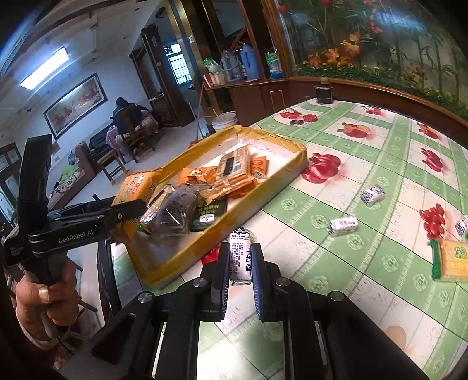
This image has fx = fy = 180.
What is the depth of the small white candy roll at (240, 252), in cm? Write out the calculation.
True span ~ 3.9 cm
Opposite edges: (240, 227), (240, 285)
Span in the image = 285 - 227 = 58 px
Depth = focal length * true span / span in the image = 180 * 3.9 / 58 = 12.1 cm
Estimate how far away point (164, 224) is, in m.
0.221
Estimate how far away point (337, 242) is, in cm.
17.6
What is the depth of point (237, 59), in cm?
131.5
